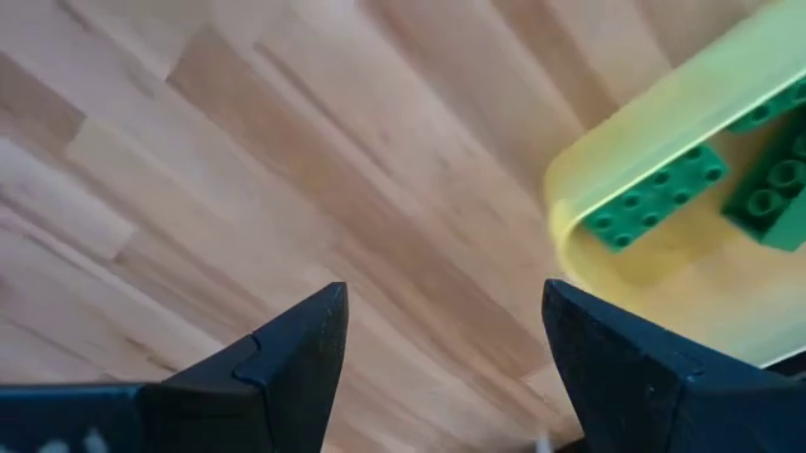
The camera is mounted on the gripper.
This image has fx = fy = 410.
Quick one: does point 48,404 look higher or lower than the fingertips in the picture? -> Lower
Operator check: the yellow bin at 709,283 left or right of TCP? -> Right
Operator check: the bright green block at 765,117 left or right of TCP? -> Right
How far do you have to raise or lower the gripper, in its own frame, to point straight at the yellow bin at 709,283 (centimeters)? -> Down 6.6 centimeters
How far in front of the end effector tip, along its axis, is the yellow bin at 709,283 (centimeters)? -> 12.8 centimeters
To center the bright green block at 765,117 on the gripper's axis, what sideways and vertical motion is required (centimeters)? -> Right 14.1 centimeters, up 3.9 centimeters
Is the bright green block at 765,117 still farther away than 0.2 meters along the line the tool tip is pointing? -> No
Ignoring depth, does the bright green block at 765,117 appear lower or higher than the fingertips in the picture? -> Higher
